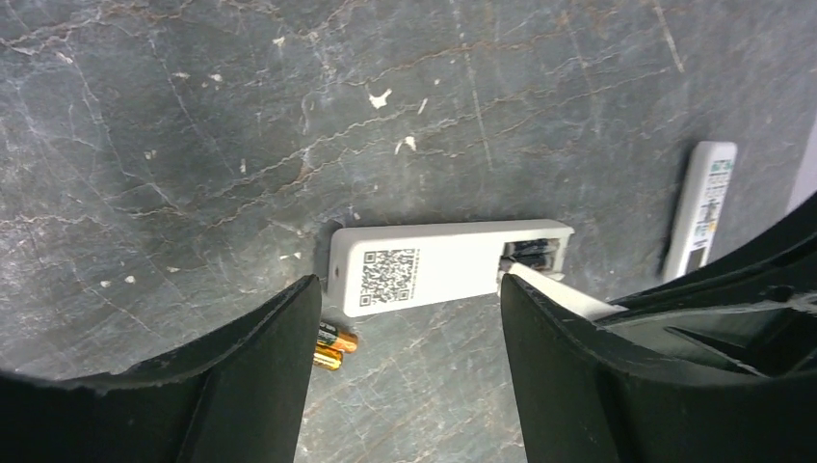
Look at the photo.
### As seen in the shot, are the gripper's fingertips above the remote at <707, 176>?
no

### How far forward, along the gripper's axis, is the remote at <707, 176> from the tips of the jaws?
16.4 centimetres

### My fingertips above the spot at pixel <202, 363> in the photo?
yes

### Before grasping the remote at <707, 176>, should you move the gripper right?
yes

